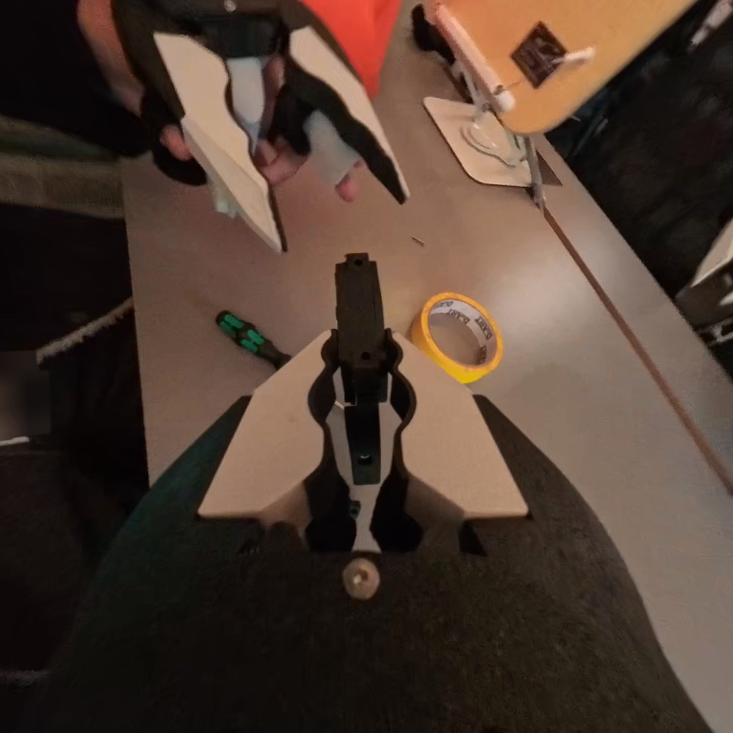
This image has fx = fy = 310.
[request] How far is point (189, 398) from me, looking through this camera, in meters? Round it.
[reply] 0.23
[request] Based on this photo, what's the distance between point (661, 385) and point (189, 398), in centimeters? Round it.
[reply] 57
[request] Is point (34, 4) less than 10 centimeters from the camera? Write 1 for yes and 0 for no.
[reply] 0
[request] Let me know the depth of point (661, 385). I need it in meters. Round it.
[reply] 0.42
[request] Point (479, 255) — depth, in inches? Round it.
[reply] 16
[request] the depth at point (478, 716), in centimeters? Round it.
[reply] 4
